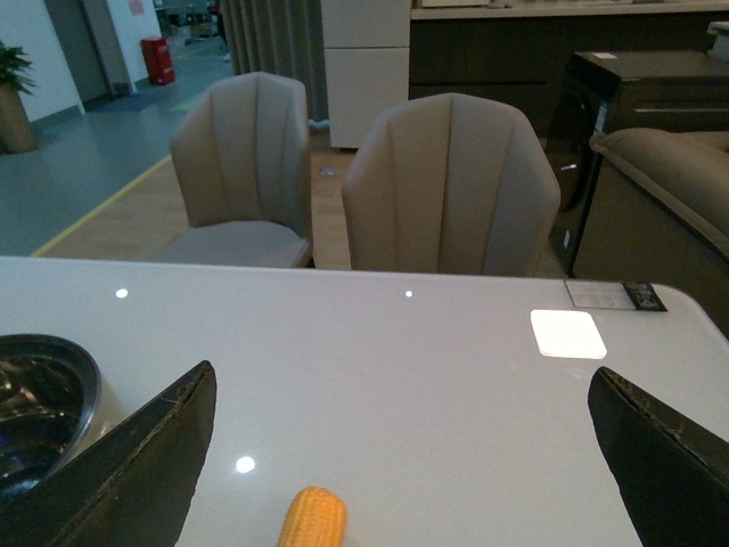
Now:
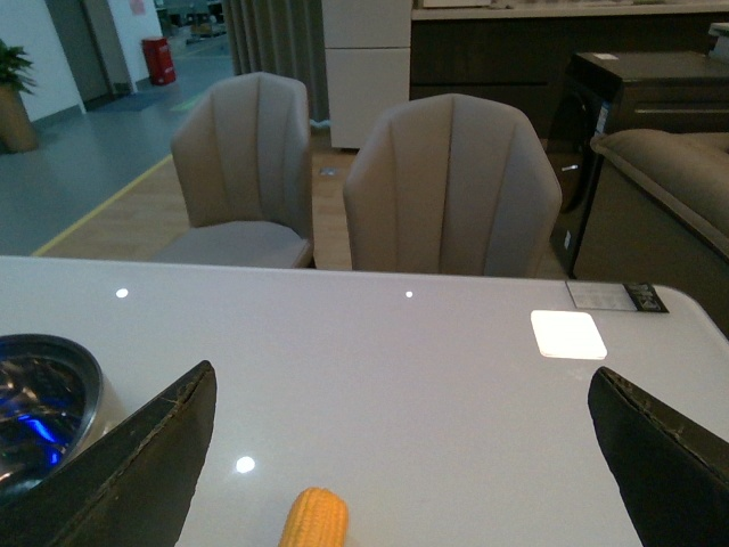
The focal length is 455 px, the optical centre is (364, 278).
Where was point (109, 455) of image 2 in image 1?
on the gripper
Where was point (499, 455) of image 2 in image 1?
[498, 454]
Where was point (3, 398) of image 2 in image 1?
[2, 398]
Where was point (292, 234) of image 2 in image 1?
[291, 233]
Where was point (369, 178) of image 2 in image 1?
[368, 177]
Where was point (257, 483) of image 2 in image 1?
[257, 483]
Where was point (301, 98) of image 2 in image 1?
[300, 98]
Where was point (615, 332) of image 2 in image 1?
[614, 331]
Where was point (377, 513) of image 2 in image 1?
[376, 512]
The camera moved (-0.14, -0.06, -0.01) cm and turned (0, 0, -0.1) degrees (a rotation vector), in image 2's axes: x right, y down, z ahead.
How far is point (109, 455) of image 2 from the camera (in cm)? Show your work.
Same point in image 1: it moves with the camera, so can't triangulate
Depth ≈ 7.0 cm
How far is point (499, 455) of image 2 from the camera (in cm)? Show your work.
Same point in image 1: (498, 454)
Lens distortion: small
With the camera's turn undone = (498, 454) rotated by (0, 0, 0.1) degrees = (498, 454)
Parallax in x = 498 - 499 = -1 px, too small to triangulate
Depth ≈ 49.3 cm
